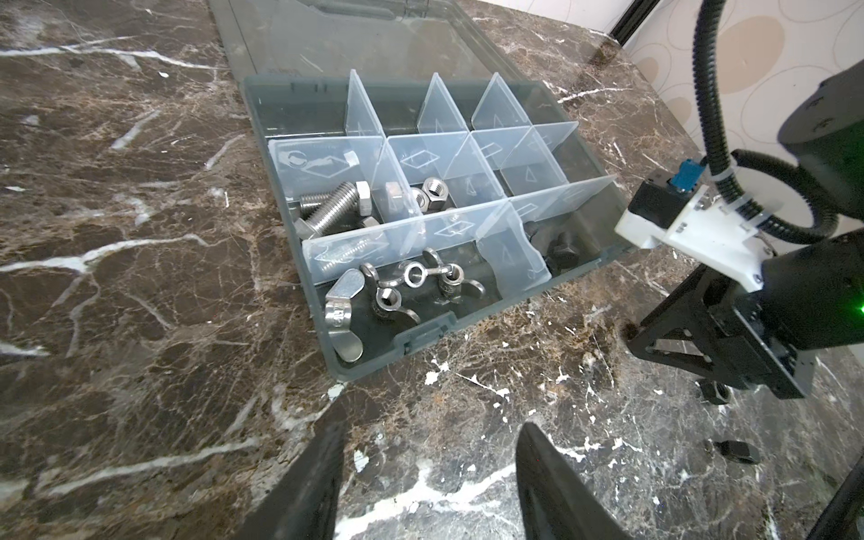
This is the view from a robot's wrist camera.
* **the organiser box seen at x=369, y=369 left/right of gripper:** left
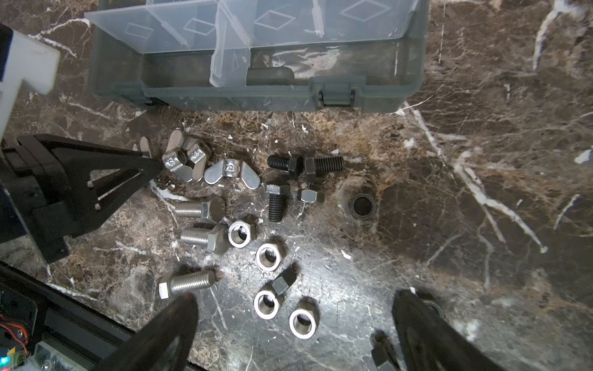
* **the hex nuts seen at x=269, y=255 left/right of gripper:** left
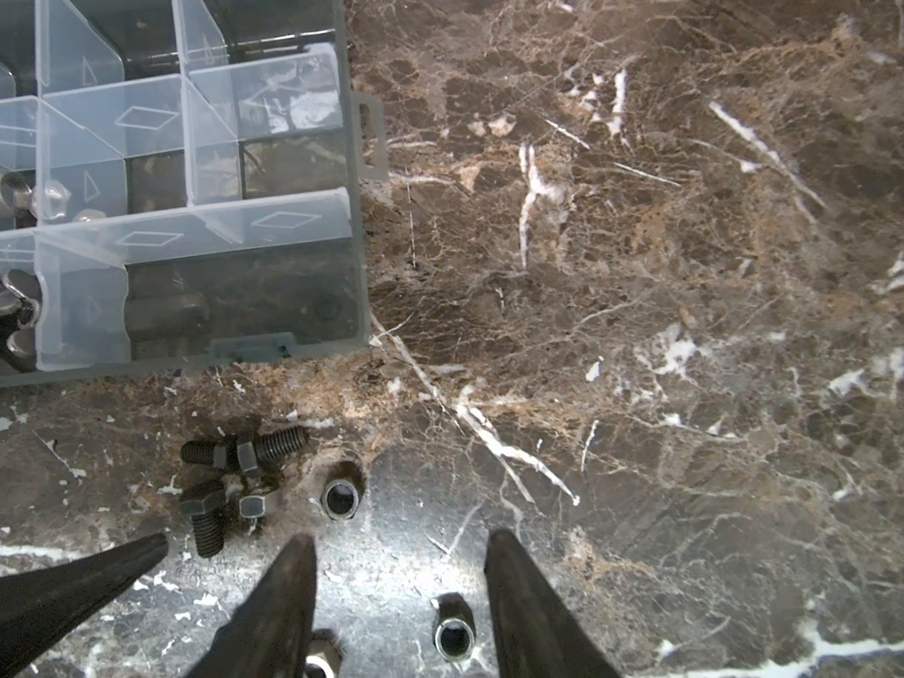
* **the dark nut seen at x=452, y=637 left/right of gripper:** right
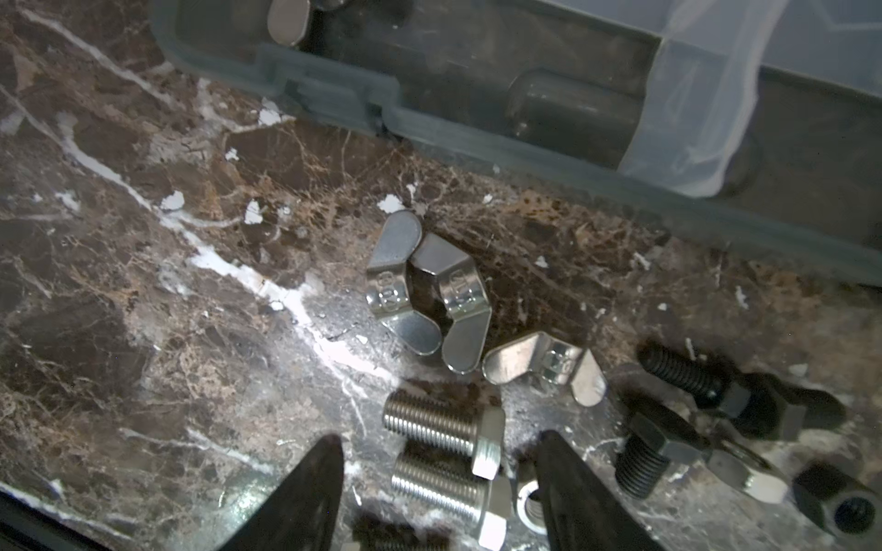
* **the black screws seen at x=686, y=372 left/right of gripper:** right
